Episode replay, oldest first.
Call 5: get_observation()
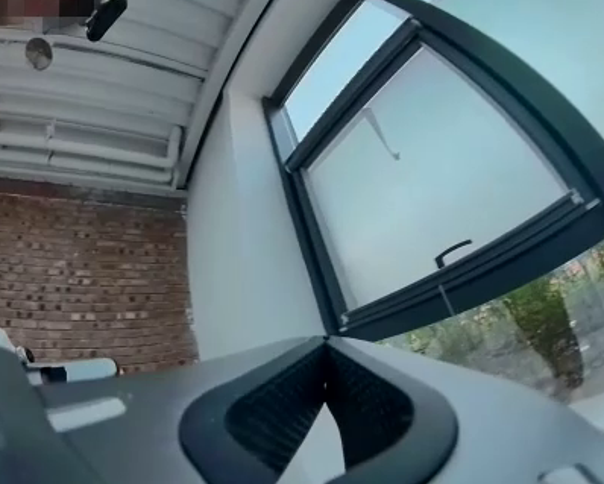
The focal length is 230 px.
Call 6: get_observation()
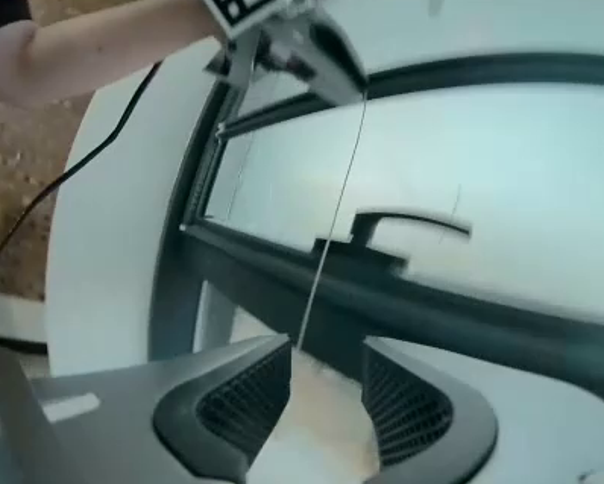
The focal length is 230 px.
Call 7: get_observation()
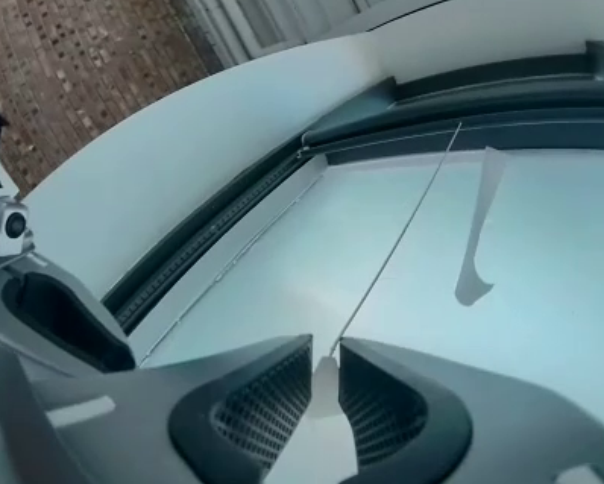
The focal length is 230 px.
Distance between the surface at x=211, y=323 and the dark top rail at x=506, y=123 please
0.56 metres

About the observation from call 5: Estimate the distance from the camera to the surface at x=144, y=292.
1.44 metres

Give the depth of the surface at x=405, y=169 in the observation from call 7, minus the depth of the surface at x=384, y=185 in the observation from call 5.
-0.36 metres

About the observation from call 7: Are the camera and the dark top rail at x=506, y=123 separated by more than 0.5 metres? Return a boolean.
false

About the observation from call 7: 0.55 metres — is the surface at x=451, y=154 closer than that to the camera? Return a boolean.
true

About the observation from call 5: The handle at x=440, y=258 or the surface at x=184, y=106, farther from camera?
the surface at x=184, y=106

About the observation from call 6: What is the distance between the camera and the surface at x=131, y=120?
0.40 metres

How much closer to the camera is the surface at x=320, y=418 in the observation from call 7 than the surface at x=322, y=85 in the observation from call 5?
0.92 metres

